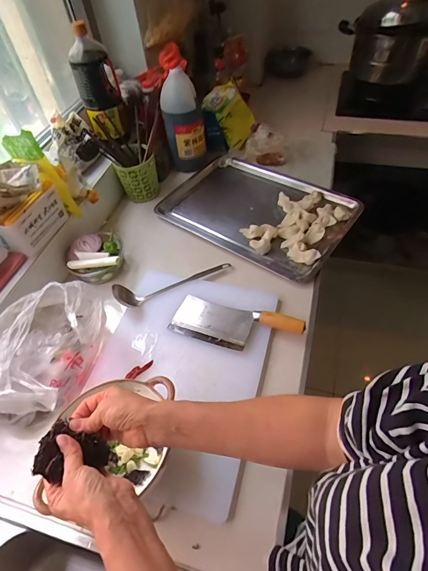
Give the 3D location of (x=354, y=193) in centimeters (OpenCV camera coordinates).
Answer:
(63.7, -41.7, 158.2)

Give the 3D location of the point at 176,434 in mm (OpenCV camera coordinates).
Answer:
(-44, 174, 406)

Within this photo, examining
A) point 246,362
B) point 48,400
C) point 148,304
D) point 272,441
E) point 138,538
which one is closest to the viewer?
point 138,538

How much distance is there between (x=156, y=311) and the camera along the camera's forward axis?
0.752 m

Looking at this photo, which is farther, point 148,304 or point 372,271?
point 372,271

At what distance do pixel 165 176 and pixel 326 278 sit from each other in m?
1.102

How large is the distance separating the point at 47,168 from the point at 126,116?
398 mm

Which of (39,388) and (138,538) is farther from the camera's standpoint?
(39,388)

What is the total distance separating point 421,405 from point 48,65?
4.655ft

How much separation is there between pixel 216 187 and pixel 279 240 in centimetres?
30.1

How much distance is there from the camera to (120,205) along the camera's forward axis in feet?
3.359

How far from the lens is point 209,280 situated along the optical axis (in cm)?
81.8

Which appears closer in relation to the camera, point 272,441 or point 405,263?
point 272,441

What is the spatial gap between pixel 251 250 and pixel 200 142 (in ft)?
1.421

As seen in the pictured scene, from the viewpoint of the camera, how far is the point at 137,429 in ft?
1.345

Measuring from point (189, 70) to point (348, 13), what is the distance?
65.6cm

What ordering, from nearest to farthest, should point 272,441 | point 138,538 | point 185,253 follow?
1. point 138,538
2. point 272,441
3. point 185,253

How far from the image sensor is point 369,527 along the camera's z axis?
0.241 meters

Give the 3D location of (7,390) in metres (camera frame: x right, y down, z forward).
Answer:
(-0.299, 0.152, 0.504)

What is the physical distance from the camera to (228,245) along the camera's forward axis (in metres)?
0.893

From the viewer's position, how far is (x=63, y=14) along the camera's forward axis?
1058mm

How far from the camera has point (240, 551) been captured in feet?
1.660

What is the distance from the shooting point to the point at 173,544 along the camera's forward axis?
20.26 inches
